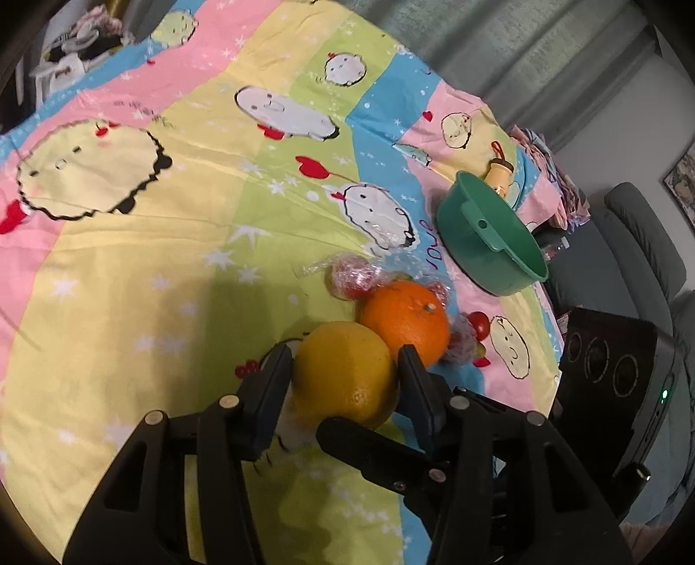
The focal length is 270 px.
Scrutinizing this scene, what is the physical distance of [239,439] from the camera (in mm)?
65

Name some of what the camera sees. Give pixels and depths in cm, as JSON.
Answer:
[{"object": "patterned cloth", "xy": [130, 270], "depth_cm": 11.6}, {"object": "green bowl", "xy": [491, 244], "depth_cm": 26.4}, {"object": "yellow citrus", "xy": [345, 374], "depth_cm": 10.3}]

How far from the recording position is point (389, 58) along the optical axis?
1.234 ft

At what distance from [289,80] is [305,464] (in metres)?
0.524

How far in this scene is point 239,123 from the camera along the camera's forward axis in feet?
0.796

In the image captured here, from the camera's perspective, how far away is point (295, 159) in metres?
0.259

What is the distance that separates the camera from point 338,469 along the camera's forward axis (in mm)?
120

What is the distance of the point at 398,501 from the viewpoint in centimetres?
12.2

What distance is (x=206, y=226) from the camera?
160mm

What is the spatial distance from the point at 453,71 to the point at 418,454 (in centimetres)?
116.2

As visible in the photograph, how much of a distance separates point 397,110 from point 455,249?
1.084 ft

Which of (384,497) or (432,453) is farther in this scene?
(384,497)

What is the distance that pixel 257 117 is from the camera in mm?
270

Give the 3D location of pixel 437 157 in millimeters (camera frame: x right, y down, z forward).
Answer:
(200, -285, 528)

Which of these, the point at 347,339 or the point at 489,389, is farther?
the point at 489,389

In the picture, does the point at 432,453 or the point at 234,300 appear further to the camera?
the point at 234,300

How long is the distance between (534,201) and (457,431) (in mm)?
861

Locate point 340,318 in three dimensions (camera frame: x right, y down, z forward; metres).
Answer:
(-0.006, 0.024, 0.184)
